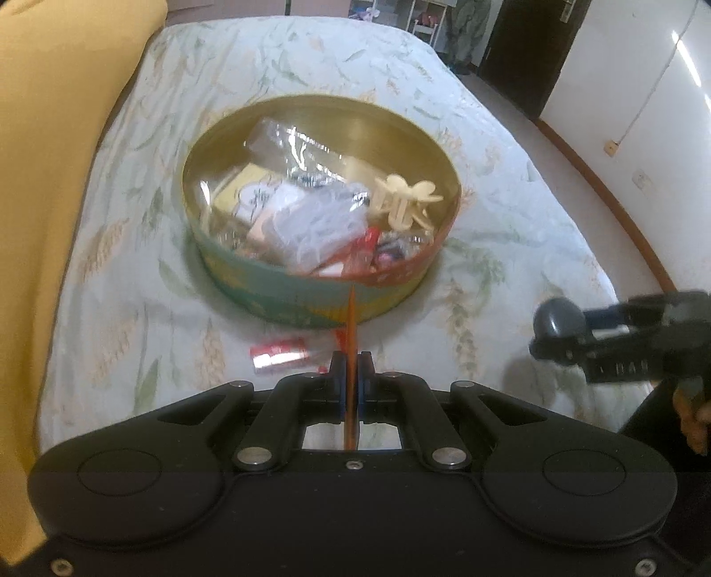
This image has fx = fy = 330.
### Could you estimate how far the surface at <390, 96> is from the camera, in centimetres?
around 52.6 centimetres

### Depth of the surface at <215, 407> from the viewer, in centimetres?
around 8.1 centimetres

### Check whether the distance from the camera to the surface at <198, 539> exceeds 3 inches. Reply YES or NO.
NO

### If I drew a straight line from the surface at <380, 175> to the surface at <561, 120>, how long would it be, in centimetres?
around 222.8 centimetres

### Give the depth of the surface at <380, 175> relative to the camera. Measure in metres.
around 0.410 metres

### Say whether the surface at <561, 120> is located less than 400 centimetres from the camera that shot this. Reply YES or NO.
YES

